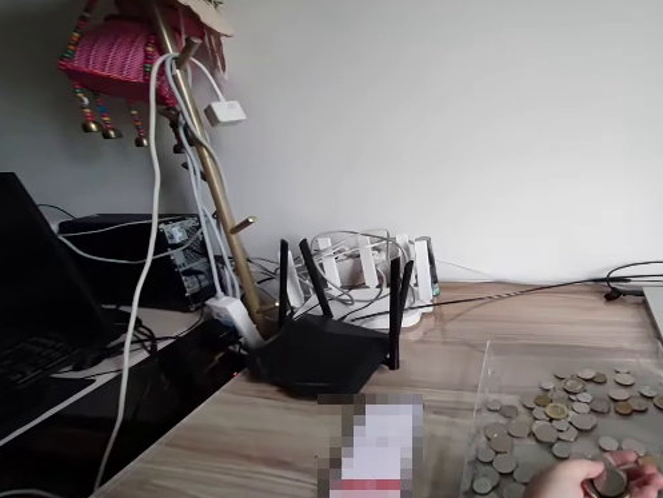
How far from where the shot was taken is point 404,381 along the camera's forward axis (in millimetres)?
632

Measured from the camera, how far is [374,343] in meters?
0.69

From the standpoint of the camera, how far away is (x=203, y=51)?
90.0 centimetres

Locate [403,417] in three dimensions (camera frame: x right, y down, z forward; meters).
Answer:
(0.095, 0.272, 0.569)

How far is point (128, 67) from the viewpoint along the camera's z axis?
78.0 cm

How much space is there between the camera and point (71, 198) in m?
1.42

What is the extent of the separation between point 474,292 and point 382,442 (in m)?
0.45

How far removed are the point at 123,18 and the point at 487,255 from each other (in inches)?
37.22

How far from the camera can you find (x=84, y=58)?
77.8 cm

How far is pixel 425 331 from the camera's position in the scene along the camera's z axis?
2.675 ft

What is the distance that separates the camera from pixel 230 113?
80.6cm

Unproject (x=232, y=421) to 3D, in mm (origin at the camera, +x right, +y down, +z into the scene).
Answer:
(-106, 279, 651)

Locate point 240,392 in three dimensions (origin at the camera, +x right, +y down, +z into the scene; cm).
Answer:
(-11.0, 25.8, 71.5)

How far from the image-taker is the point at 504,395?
55.0 centimetres
